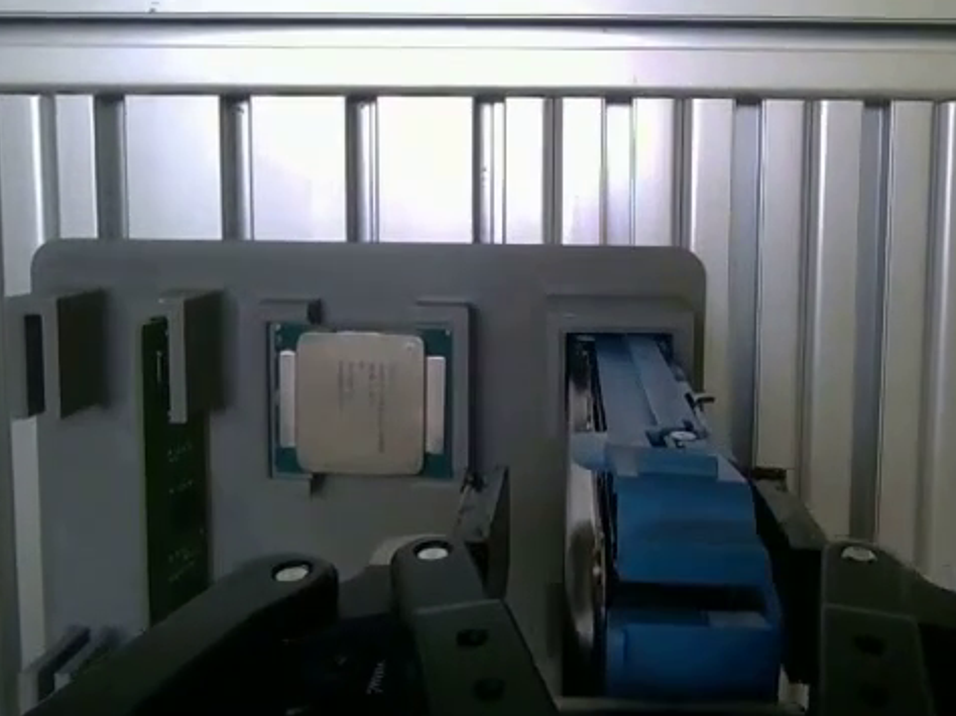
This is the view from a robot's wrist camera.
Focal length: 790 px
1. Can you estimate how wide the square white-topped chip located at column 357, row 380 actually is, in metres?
0.037 m.
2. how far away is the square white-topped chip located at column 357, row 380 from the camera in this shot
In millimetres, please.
226 mm.
